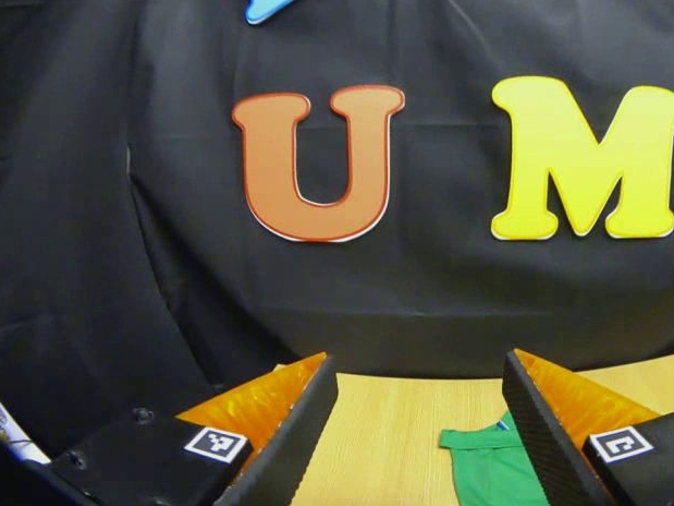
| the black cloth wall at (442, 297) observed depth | 56.8 centimeters. |
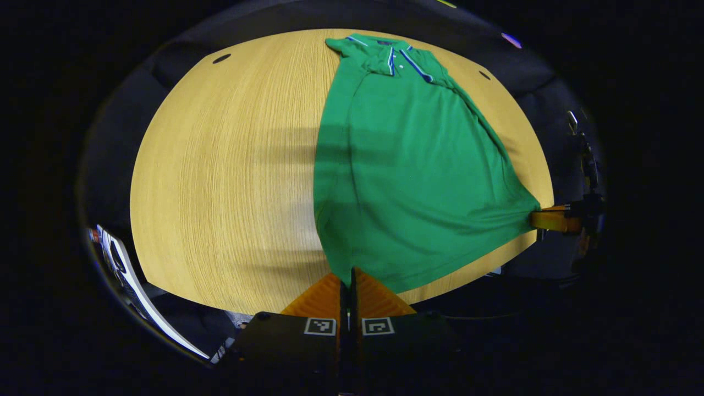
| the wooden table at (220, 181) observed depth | 17.9 centimeters. |
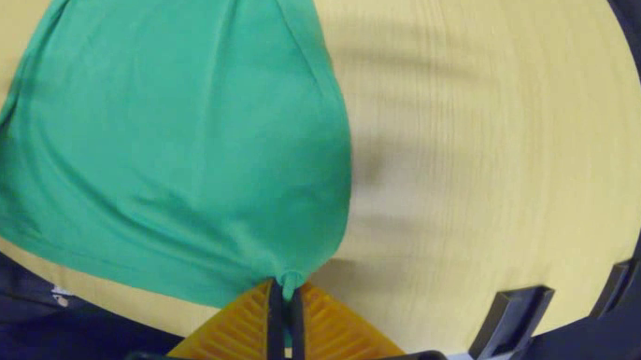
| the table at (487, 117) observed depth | 18.3 centimeters. |
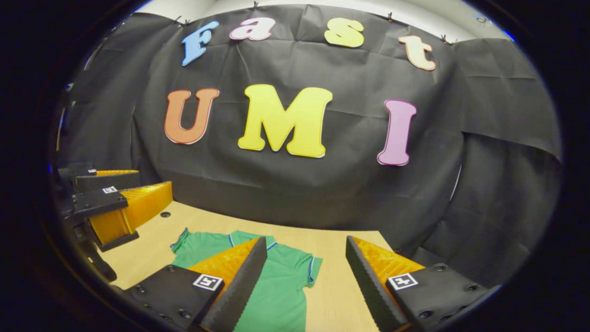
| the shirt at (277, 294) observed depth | 32.4 centimeters. |
